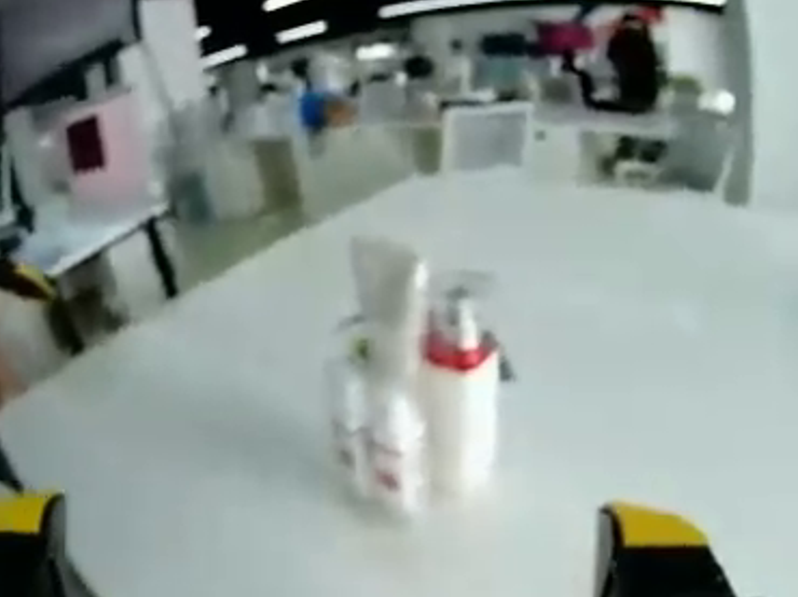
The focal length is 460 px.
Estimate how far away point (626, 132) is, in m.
1.859
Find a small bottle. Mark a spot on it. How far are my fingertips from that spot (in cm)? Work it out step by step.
Where the fingertips would meet: pixel (371, 482), depth: about 12.8 cm
Small bottle: pixel (395, 423), depth: about 25.6 cm
Forward = object depth - fingertip depth = 25.6 - 12.8 = 12.8 cm
Right of the fingertips: about 2.5 cm
Down from the fingertips: about 1.9 cm
Total distance = sqrt(forward^2 + right^2 + down^2) = sqrt(12.8^2 + 2.5^2 + 1.9^2) = 13.2 cm
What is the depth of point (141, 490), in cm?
35.4
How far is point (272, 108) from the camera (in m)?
3.125
